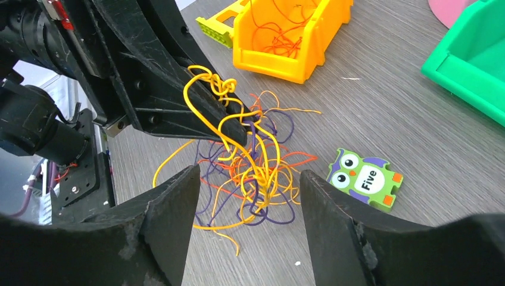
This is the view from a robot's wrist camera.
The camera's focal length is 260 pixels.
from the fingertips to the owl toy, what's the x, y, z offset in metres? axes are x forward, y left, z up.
(0.111, -0.111, -0.016)
